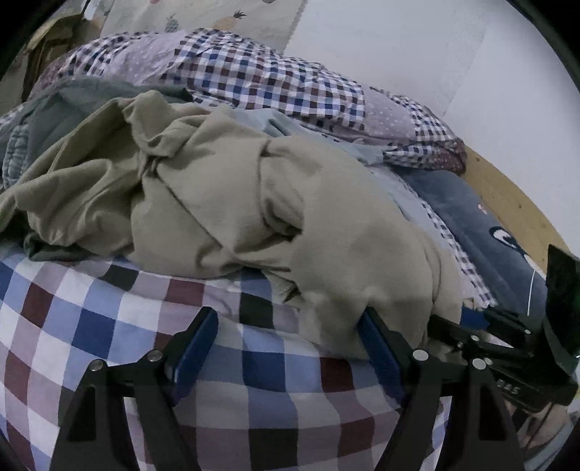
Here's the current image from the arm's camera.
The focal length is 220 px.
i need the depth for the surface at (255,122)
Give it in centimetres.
28.6 cm.

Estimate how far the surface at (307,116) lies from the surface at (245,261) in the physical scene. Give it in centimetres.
64.9 cm.

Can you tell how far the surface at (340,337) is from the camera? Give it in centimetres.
11.4 cm.

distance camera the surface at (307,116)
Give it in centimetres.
61.1 cm.

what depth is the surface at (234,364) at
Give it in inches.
4.3 in.

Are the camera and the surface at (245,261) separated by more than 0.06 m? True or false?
True.

